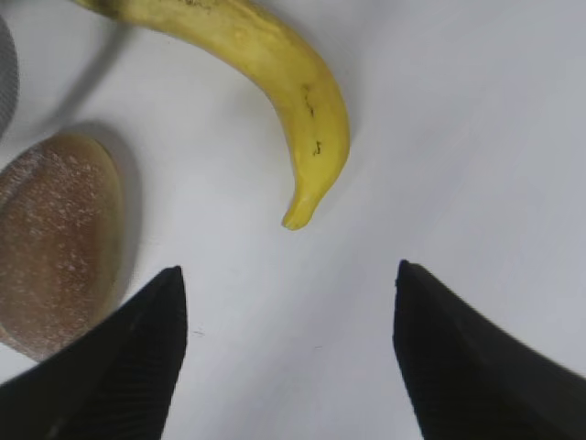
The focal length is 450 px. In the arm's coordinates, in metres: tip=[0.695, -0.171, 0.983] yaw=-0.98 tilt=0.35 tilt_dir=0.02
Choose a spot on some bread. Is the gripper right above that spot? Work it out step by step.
Bread: pixel (59, 188)
Going straight down, the gripper lands at: (231, 204)
Offset right in the image: about -0.093 m
Offset up in the image: about 0.017 m
Image right, in the arm's axes = (cos(yaw), sin(yaw)) = (cos(-0.98), sin(-0.98)) = (0.557, -0.830)
Image up, in the arm's axes = (-sin(yaw), cos(yaw)) = (0.830, 0.557)
Move = offset right * image right + offset up * image up = -0.093 * (0.557, -0.830) + 0.017 * (0.830, 0.557) = (-0.038, 0.087) m
New position = tip + move = (0.695, -0.171) + (-0.038, 0.087) = (0.657, -0.084) m
Distance to move = sqrt((-0.038)^2 + 0.087^2) = 0.095 m
Lined up (within 0.02 m)? 0.095 >= 0.02, so no
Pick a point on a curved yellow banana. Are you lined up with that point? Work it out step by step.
Curved yellow banana: pixel (236, 31)
Going straight down, the gripper lands at: (231, 204)
Offset right in the image: about 0.003 m
Offset up in the image: about 0.104 m
Image right, in the arm's axes = (cos(yaw), sin(yaw)) = (cos(-0.98), sin(-0.98)) = (0.557, -0.830)
Image up, in the arm's axes = (-sin(yaw), cos(yaw)) = (0.830, 0.557)
Move = offset right * image right + offset up * image up = 0.003 * (0.557, -0.830) + 0.104 * (0.830, 0.557) = (0.088, 0.055) m
New position = tip + move = (0.695, -0.171) + (0.088, 0.055) = (0.783, -0.116) m
Distance to move = sqrt(0.088^2 + 0.055^2) = 0.104 m
Lined up (within 0.02 m)? 0.104 >= 0.02, so no
